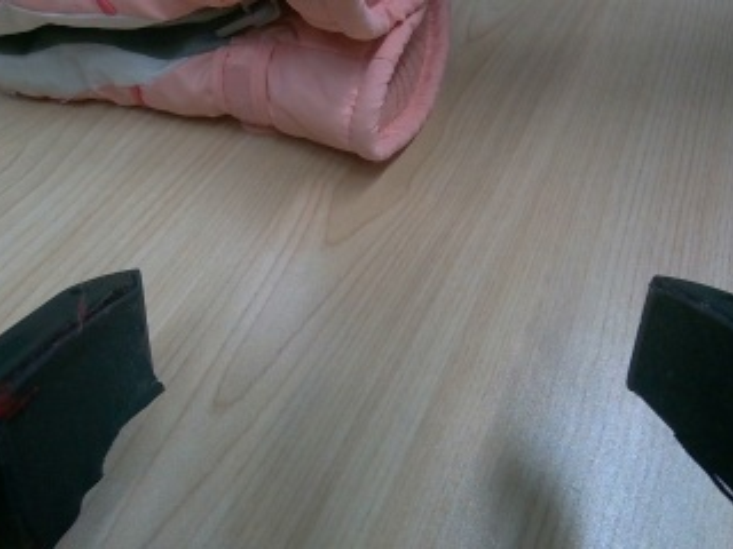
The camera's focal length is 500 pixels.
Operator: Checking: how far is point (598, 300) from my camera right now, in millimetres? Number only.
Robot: 142
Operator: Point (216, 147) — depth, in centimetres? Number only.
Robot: 18.3
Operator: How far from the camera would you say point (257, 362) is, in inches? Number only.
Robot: 5.2
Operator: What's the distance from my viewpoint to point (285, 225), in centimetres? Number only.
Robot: 16.0
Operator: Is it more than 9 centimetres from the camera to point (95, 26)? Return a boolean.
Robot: True
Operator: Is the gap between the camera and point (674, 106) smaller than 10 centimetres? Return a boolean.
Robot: False
